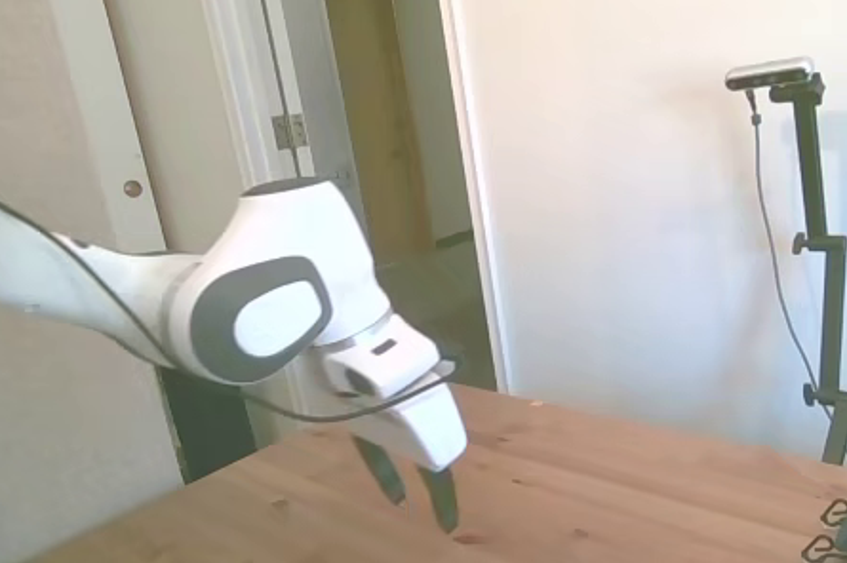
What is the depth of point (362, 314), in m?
0.624
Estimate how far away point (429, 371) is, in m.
0.623
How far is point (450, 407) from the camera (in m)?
0.625
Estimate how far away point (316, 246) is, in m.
0.589
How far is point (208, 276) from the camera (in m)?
0.541
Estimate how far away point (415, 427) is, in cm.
60.7
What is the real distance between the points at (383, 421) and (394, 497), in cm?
13.9
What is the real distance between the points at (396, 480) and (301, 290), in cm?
28.2
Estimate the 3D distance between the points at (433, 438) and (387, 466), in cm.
16.3
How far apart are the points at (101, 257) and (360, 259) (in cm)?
19.4
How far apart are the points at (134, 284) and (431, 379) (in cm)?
24.7
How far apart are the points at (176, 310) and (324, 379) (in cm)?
14.1
